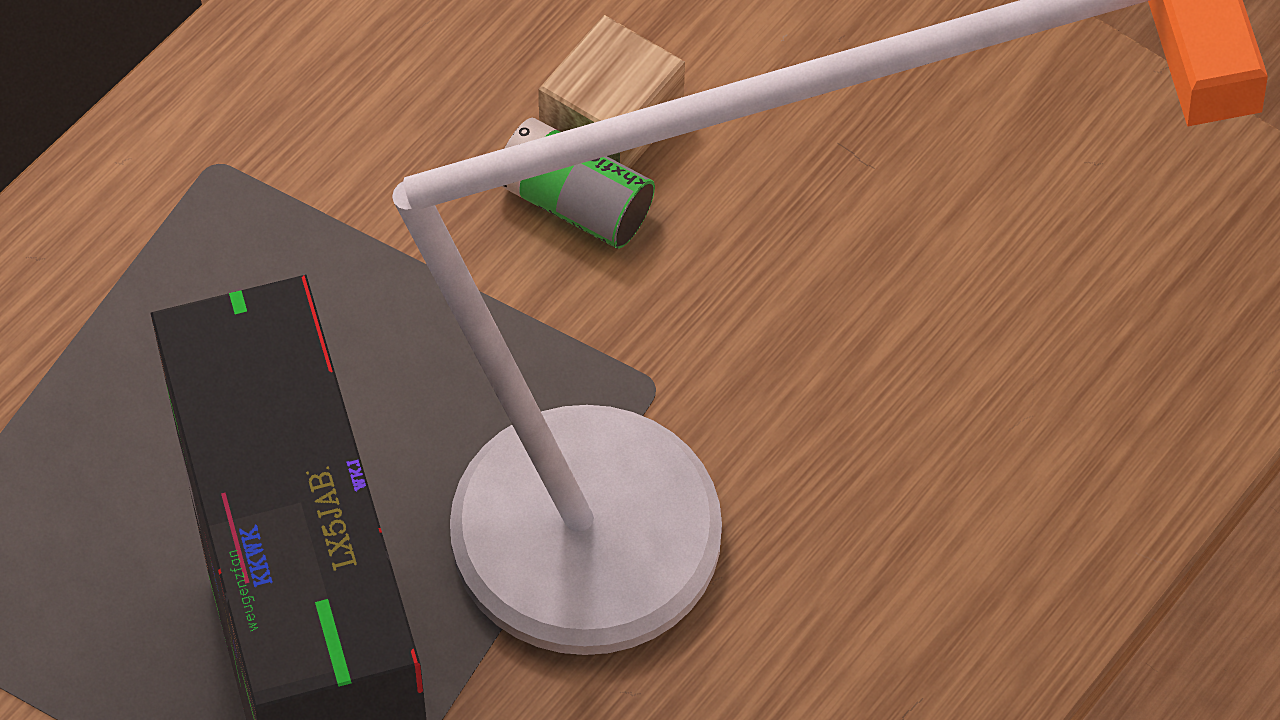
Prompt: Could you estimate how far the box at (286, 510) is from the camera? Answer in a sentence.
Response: The depth is 3.7 feet.

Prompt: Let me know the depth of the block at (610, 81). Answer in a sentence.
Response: That's 4.7 feet.

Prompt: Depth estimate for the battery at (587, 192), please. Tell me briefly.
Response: About 4.6 feet.

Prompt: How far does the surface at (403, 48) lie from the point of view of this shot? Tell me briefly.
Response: Estimated at 4.9 feet.

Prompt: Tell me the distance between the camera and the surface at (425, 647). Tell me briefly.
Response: Close to 4.4 feet.

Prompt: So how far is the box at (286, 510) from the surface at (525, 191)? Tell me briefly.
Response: Just about 1.1 feet.

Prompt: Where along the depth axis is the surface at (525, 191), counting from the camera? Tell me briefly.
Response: 4.7 feet, roughly.

